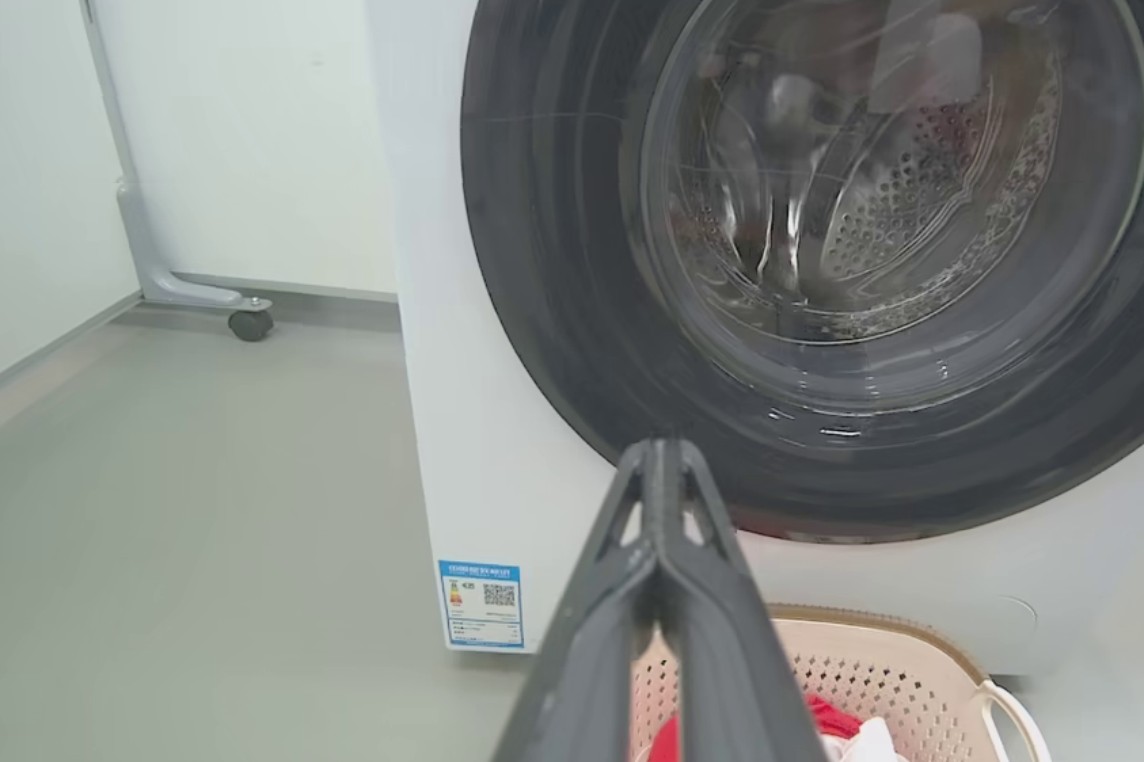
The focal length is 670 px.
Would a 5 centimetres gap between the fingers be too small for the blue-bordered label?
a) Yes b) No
a)
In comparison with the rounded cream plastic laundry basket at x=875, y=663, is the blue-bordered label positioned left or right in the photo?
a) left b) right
a)
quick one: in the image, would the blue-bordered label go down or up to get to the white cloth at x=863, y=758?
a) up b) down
b)
